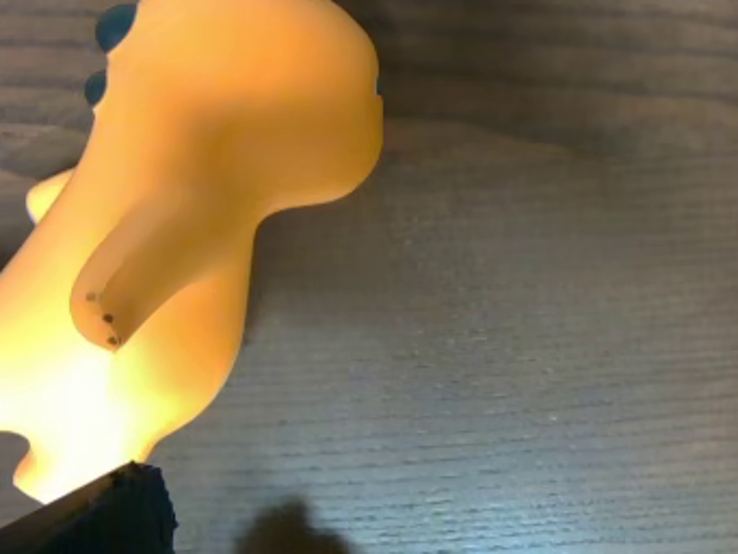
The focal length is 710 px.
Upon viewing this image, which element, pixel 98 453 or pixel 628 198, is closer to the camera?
pixel 98 453

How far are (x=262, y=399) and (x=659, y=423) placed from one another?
0.411 feet

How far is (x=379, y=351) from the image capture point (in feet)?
0.733

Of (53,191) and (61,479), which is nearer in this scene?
(61,479)

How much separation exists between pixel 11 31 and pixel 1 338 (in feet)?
0.368

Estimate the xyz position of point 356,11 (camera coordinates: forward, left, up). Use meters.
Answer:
(0.227, 0.004, 0.085)

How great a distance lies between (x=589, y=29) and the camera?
0.724 ft

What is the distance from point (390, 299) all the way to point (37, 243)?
96 millimetres

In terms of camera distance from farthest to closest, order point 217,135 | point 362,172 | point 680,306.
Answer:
point 680,306 → point 362,172 → point 217,135

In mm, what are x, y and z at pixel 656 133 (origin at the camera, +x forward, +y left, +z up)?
(218, -94, 47)

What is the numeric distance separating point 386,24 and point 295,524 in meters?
0.159

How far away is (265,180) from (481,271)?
79 mm

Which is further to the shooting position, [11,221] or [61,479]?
[11,221]

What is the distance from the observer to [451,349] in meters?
0.222

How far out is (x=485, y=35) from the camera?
22.3 cm

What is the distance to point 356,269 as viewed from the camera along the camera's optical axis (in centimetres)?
22.5

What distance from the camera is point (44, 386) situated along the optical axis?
6.72 inches

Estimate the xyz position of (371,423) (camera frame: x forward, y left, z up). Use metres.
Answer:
(0.223, -0.002, -0.045)

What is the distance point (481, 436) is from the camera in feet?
0.722

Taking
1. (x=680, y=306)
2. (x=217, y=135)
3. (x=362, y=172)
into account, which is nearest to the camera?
(x=217, y=135)

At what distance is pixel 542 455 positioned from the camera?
219 millimetres

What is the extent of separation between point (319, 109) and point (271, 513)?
125 mm

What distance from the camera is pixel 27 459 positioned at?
0.588 ft
